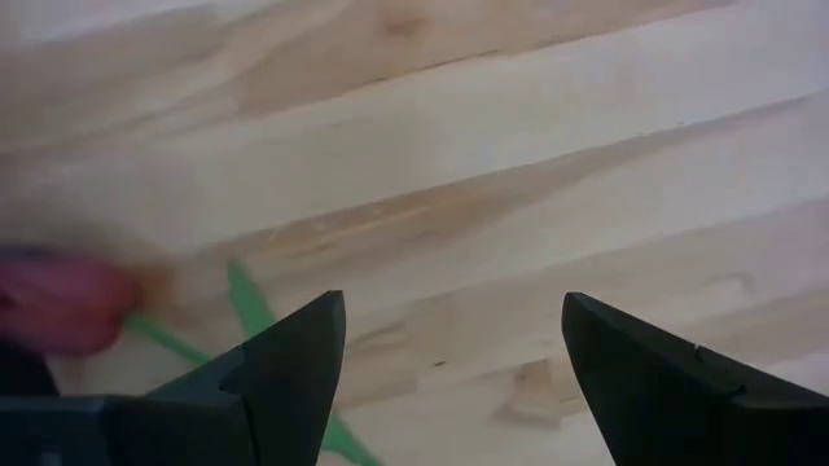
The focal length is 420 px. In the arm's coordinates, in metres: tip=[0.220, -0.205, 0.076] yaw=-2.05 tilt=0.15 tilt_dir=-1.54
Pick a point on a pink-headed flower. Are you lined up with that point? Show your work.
Pink-headed flower: pixel (58, 300)
Spot straight below the gripper: (421, 239)
Gap right in the picture ~ -0.132 m
Gap up in the picture ~ -0.012 m
Picture right, in the arm's axes = (cos(yaw), sin(yaw)) = (cos(-2.05), sin(-2.05)) = (-0.461, -0.887)
Picture up, in the arm's axes = (-sin(yaw), cos(yaw)) = (0.887, -0.461)
Move = gap right * picture right + gap up * picture up = -0.132 * (-0.461, -0.887) + (-0.012) * (0.887, -0.461) = (0.050, 0.123) m
Target = tip + move = (0.220, -0.205) + (0.050, 0.123) = (0.270, -0.082) m
Distance to move = sqrt(0.050**2 + 0.123**2) = 0.133 m
Lined up (within 0.02 m)? 0.133 >= 0.02, so no
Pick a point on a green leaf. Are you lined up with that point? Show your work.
Green leaf: pixel (253, 304)
Spot straight below the gripper: (421, 239)
Gap right in the picture ~ -0.070 m
Gap up in the picture ~ -0.025 m
Picture right, in the arm's axes = (cos(yaw), sin(yaw)) = (cos(-2.05), sin(-2.05)) = (-0.461, -0.887)
Picture up, in the arm's axes = (-sin(yaw), cos(yaw)) = (0.887, -0.461)
Move = gap right * picture right + gap up * picture up = -0.070 * (-0.461, -0.887) + (-0.025) * (0.887, -0.461) = (0.010, 0.074) m
Target = tip + move = (0.220, -0.205) + (0.010, 0.074) = (0.230, -0.131) m
Distance to move = sqrt(0.010**2 + 0.074**2) = 0.075 m
Lined up (within 0.02 m)? 0.075 >= 0.02, so no
